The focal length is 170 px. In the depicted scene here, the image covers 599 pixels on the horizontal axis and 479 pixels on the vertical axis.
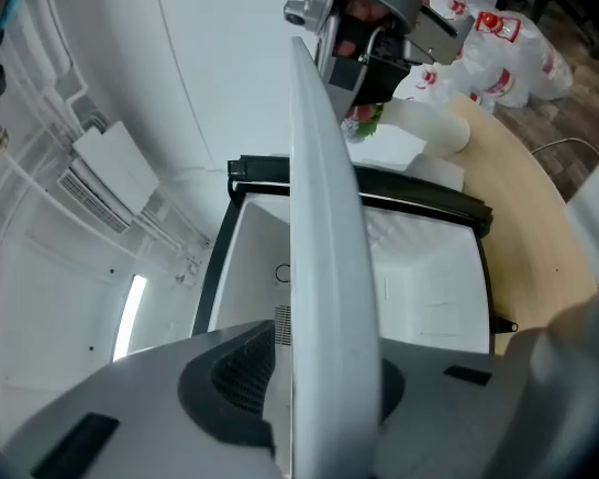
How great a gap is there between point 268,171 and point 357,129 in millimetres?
229

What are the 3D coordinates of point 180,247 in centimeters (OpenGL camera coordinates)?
(-208.5, -14.8, -250.3)

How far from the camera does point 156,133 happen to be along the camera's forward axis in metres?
1.291

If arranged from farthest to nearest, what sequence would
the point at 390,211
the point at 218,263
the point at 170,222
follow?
the point at 170,222, the point at 390,211, the point at 218,263

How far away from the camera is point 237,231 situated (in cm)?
21.1

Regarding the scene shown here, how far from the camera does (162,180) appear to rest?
1.863 m

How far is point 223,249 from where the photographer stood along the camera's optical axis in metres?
0.198

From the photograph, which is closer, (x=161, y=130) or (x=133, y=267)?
(x=161, y=130)

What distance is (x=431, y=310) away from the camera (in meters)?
0.322

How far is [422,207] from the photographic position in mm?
254

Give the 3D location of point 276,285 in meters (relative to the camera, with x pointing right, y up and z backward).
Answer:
(-0.055, -0.110, -0.387)

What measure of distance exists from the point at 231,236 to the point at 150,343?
3248 mm

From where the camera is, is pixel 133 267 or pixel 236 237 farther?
pixel 133 267

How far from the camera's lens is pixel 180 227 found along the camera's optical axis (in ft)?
8.347

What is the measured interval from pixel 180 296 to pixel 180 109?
118.97 inches

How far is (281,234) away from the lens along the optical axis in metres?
0.317

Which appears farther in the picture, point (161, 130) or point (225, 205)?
point (225, 205)

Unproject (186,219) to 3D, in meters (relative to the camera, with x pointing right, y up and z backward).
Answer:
(-2.027, 0.370, -2.580)

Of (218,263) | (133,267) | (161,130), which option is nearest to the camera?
(218,263)

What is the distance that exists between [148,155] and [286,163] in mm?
2508

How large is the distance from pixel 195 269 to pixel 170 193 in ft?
5.245

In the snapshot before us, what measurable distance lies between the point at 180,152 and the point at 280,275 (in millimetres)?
2089

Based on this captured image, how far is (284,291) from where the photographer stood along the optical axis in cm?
38.3
